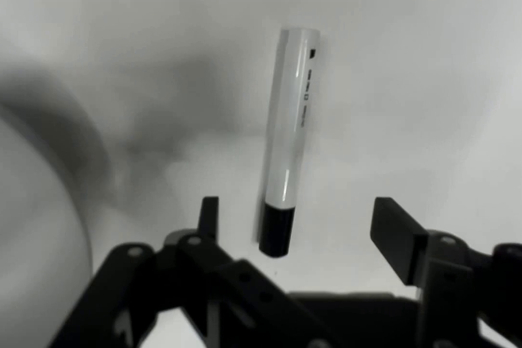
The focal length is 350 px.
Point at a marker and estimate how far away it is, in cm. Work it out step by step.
Location: (290, 108)
Endpoints: (269, 255), (301, 28)
Size in the image = √((301 − 269)² + (255 − 28)²) = 229 px
True size ≈ 14.2 cm
Distance from the camera = focal length × true size ÷ size in the image = 350 × 14.2 ÷ 229 = 21.7 cm
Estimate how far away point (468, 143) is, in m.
0.254
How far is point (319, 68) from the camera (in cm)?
21.5
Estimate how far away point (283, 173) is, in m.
0.231
